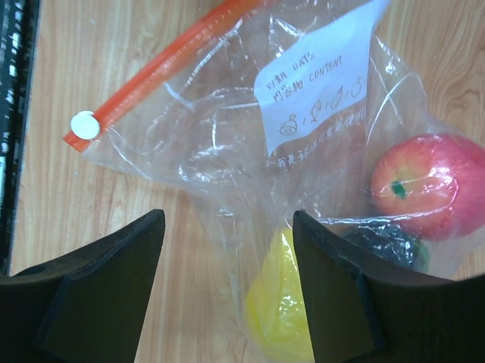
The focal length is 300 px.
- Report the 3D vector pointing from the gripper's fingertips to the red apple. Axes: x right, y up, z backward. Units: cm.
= (12.9, 2.0, -4.1)
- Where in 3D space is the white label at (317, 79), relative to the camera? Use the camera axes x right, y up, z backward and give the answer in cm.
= (4.1, 5.4, -15.7)
